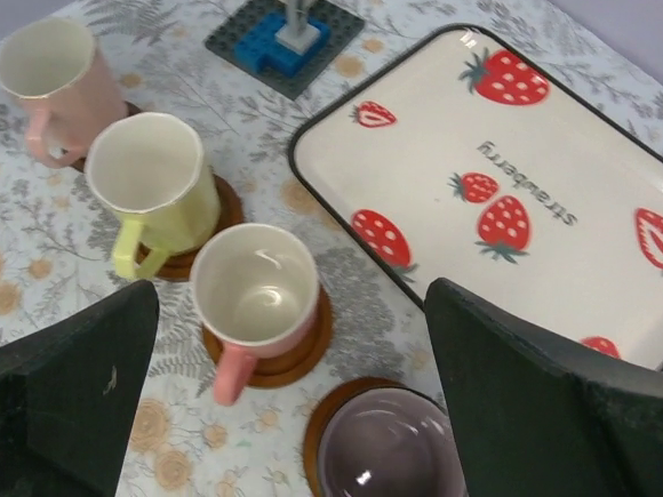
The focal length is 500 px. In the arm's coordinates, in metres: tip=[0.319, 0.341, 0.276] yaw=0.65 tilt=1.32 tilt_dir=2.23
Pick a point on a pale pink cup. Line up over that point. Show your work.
Pale pink cup: pixel (52, 67)
Going straight down, the gripper lands at: (314, 396)
Error right in the picture ≈ -0.222 m
Error up in the picture ≈ 0.266 m
Picture right, in the arm's axes = (cos(yaw), sin(yaw)) = (cos(0.65), sin(0.65)) = (0.796, 0.605)
Picture up, in the arm's axes = (-sin(yaw), cos(yaw)) = (-0.605, 0.796)
Move = error right · picture right + error up · picture up = -0.222 · (0.796, 0.605) + 0.266 · (-0.605, 0.796) = (-0.338, 0.077) m
Target = tip + move = (0.319, 0.341) + (-0.338, 0.077) = (-0.019, 0.418) m
Length of the move = √((-0.338)² + 0.077²) = 0.347 m
Lined up already (within 0.02 m)? 0.347 ≥ 0.02, so no
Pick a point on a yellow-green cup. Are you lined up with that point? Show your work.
Yellow-green cup: pixel (145, 168)
Going straight down, the gripper lands at: (314, 396)
Error right in the picture ≈ -0.126 m
Error up in the picture ≈ 0.160 m
Picture right, in the arm's axes = (cos(yaw), sin(yaw)) = (cos(0.65), sin(0.65)) = (0.796, 0.605)
Picture up, in the arm's axes = (-sin(yaw), cos(yaw)) = (-0.605, 0.796)
Move = error right · picture right + error up · picture up = -0.126 · (0.796, 0.605) + 0.160 · (-0.605, 0.796) = (-0.197, 0.051) m
Target = tip + move = (0.319, 0.341) + (-0.197, 0.051) = (0.122, 0.392) m
Length of the move = √((-0.197)² + 0.051²) = 0.203 m
Lined up (within 0.02 m)? 0.203 ≥ 0.02, so no
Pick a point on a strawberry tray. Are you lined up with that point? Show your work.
Strawberry tray: pixel (486, 183)
Going straight down, the gripper lands at: (314, 396)
Error right in the picture ≈ 0.164 m
Error up in the picture ≈ 0.187 m
Picture right, in the arm's axes = (cos(yaw), sin(yaw)) = (cos(0.65), sin(0.65)) = (0.796, 0.605)
Picture up, in the arm's axes = (-sin(yaw), cos(yaw)) = (-0.605, 0.796)
Move = error right · picture right + error up · picture up = 0.164 · (0.796, 0.605) + 0.187 · (-0.605, 0.796) = (0.017, 0.248) m
Target = tip + move = (0.319, 0.341) + (0.017, 0.248) = (0.336, 0.589) m
Length of the move = √(0.017² + 0.248²) = 0.249 m
Lined up (within 0.02 m)? 0.249 ≥ 0.02, so no
